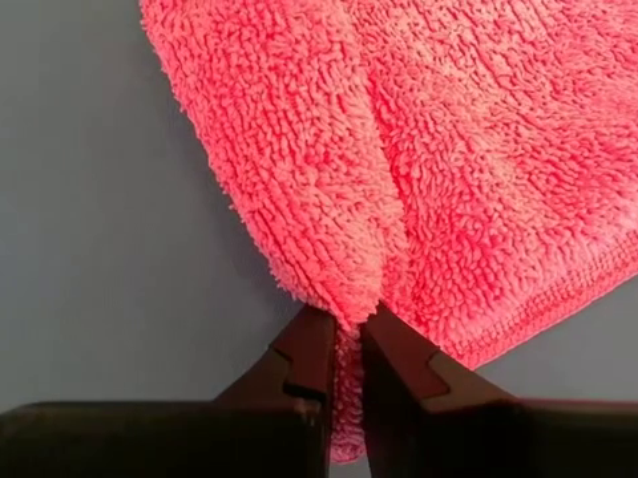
How far is point (298, 165) from where the picture was taken? Roughly is fine.
10 centimetres or so.
Give me the depth of point (112, 207). Roughly is fine.
11 centimetres or so.
Find the distance between point (126, 165) and the camera. Roughly is fine.
It's about 12 centimetres away.
Using depth, how far is point (348, 68) from point (126, 165)? Roughly is fine.
About 6 centimetres.
depth check: point (562, 385) beyond point (285, 163)?
Yes.
Estimate the distance between the camera and point (348, 68). Roughly is fine.
Estimated at 10 centimetres.
How far into the scene is point (200, 290), counting from the camera? Roughly is fine.
The camera is 12 centimetres from point (200, 290).
What's the length of the vector from point (562, 385) to point (285, 163)? Roughly is fine.
11 centimetres or so.
